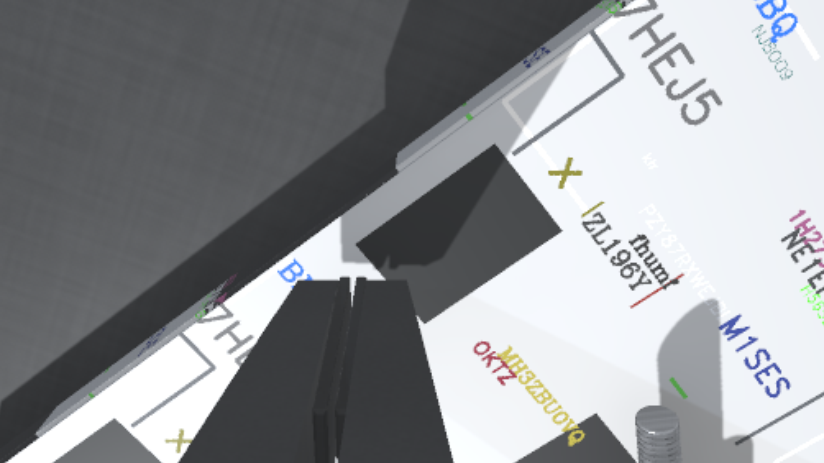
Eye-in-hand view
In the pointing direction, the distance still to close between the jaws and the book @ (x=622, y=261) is 6mm.
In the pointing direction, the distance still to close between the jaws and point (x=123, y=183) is 17mm.
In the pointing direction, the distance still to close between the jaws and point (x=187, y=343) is 7mm.
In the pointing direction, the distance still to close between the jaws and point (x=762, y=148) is 6mm.
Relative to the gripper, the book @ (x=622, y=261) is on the right.
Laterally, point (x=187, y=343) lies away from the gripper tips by 33mm left.
